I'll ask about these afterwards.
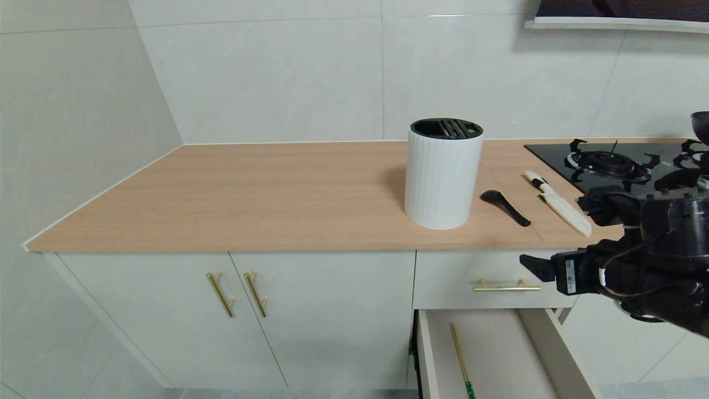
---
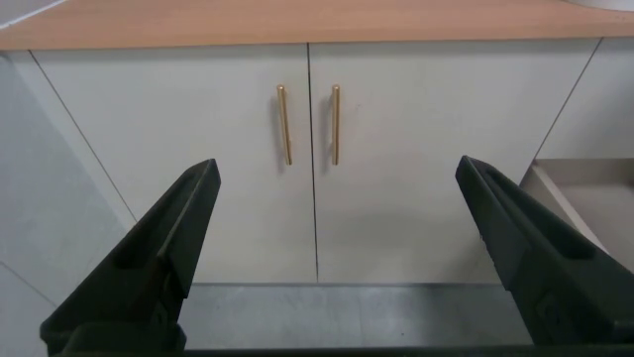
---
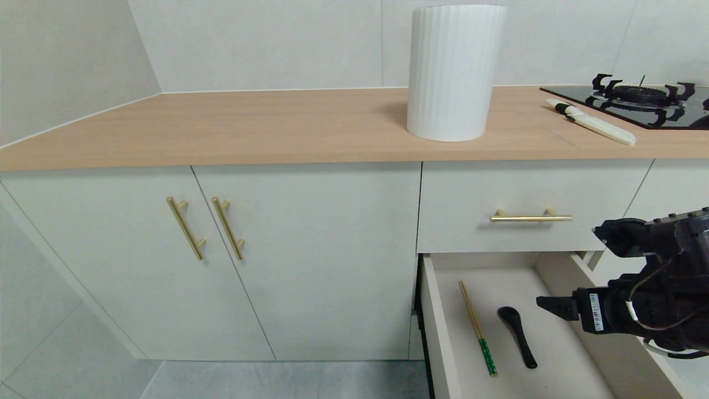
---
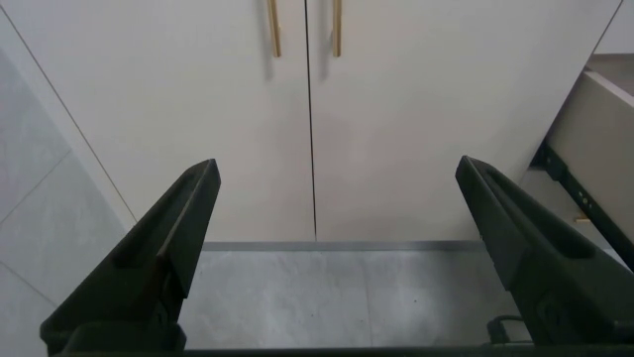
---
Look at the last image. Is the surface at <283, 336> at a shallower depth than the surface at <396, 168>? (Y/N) N
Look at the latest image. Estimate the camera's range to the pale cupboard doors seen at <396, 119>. 55.2 centimetres
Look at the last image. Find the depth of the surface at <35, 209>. 52.9 centimetres
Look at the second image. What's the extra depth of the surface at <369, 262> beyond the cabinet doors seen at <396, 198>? 17.3 centimetres
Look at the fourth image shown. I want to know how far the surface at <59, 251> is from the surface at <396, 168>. 64.3 centimetres
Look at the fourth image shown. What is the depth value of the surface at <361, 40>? 45.9 centimetres
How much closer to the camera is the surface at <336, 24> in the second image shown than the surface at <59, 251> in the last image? 12.1 centimetres
